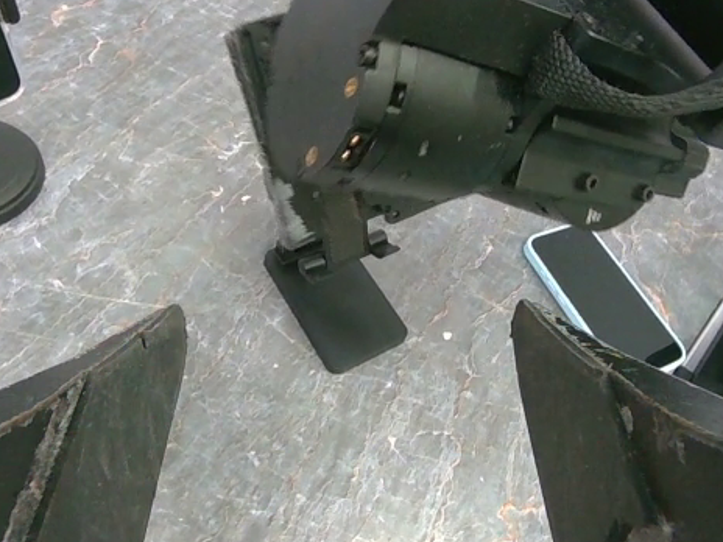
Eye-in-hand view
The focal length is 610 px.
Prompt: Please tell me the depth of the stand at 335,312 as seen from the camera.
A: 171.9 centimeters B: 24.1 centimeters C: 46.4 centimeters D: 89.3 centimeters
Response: C

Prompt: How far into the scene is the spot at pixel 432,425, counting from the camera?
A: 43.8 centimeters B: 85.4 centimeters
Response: A

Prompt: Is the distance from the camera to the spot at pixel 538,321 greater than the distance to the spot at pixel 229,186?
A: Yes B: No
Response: B

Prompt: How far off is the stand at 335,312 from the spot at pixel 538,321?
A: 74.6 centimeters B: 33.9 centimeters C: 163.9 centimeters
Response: B

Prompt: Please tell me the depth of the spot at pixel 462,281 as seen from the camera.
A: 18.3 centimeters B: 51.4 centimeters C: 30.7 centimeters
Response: B

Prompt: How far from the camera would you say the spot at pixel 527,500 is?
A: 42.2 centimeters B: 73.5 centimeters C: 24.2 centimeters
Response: A

